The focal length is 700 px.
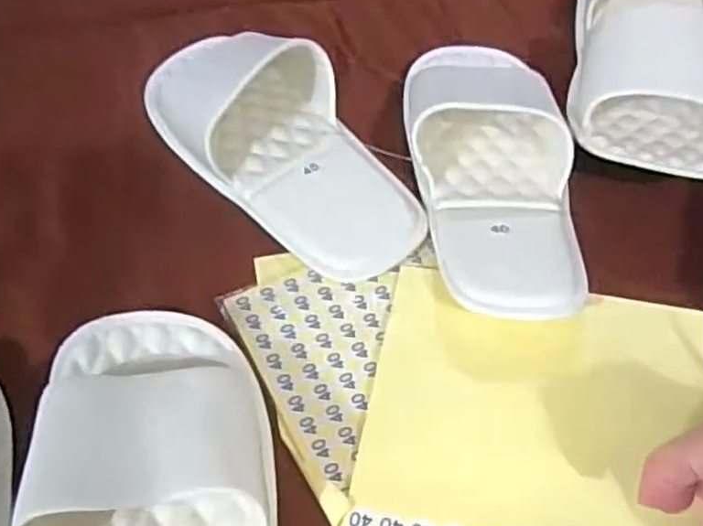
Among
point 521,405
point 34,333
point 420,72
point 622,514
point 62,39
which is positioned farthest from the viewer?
point 62,39

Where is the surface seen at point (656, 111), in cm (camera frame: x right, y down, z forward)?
(19.3, -9.5, 44.6)

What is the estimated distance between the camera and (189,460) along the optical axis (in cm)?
29.4

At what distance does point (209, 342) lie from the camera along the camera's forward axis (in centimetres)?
35.5

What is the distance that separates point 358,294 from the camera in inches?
15.26

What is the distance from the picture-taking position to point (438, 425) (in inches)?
12.90

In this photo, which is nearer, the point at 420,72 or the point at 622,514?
the point at 622,514

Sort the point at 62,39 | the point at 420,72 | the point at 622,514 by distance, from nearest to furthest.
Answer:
the point at 622,514 → the point at 420,72 → the point at 62,39

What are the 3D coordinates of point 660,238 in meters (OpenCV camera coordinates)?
(0.185, -0.014, 0.414)

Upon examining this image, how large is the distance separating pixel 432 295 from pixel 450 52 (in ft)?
0.665

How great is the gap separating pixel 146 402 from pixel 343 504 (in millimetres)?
97

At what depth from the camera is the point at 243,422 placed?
1.063 feet

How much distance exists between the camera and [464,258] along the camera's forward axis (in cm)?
37.6

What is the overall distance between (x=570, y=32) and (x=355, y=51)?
0.160 m

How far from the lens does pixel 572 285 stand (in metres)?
0.358

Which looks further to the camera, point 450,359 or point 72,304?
point 72,304

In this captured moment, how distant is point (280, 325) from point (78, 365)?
0.099 meters

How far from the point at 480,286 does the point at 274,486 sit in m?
0.142

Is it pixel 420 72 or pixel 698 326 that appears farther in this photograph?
pixel 420 72

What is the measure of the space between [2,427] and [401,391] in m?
0.187

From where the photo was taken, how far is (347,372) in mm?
357

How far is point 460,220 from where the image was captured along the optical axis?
1.327 ft

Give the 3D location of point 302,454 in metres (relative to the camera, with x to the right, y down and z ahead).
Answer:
(-0.023, 0.091, 0.326)
